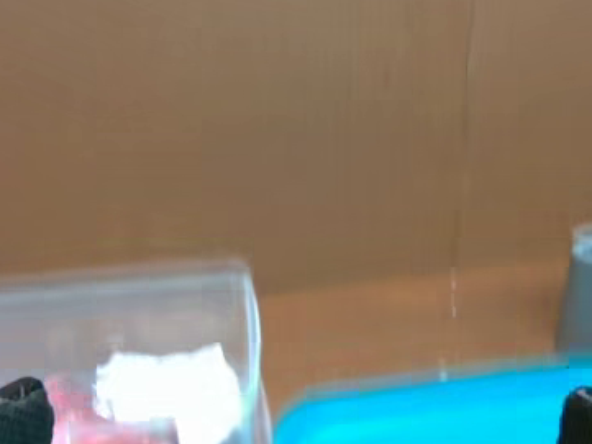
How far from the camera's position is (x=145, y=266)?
614mm

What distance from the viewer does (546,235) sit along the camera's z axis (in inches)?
27.59

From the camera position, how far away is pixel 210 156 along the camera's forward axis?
0.591 metres

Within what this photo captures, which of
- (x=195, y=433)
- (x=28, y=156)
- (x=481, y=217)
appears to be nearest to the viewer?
(x=195, y=433)

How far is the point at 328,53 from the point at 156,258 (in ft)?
0.985

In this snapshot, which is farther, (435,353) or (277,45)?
(277,45)

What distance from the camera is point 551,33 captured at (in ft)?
2.034

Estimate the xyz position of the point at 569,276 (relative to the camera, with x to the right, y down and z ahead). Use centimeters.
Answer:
(25.1, 5.0, 48.1)

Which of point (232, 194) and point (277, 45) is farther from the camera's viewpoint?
point (232, 194)

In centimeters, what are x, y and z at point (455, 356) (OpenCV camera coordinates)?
(15.3, 12.9, 50.7)

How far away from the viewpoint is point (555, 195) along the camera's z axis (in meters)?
0.685

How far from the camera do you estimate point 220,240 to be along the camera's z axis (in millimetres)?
621

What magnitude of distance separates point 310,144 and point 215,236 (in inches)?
5.98

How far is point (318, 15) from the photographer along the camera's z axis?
56.6 centimetres

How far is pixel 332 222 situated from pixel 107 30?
319 mm

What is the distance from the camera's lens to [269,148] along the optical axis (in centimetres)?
59.9

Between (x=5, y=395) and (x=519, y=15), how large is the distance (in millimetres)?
660

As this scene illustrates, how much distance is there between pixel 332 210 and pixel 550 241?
12.13 inches

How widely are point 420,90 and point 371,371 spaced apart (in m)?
0.322

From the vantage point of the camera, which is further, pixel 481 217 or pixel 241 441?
pixel 481 217

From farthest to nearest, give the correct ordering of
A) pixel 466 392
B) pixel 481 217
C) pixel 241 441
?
1. pixel 481 217
2. pixel 466 392
3. pixel 241 441

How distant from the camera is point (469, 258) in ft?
2.258

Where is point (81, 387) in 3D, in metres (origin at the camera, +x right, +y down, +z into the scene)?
(-0.188, 0.145, 0.470)
